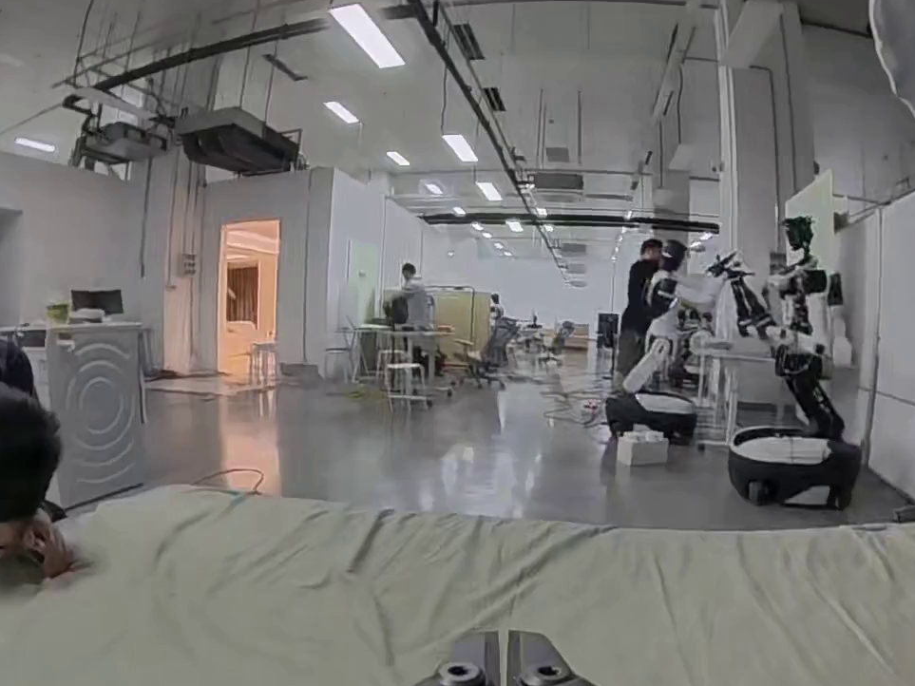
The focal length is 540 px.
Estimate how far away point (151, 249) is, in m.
6.302
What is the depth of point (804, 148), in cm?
523.8
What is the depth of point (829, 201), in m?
3.281
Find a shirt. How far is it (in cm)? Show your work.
Position in the image: (637, 315)
Opposite edges: (634, 331), (646, 259)
Size in pixels = √((646 − 634)² + (331 − 259)²) = 73 px
Actual size ≈ 61.9 cm
Depth = focal length × actual size / size in pixels = 540 × 61.9 / 73 = 457.9 cm
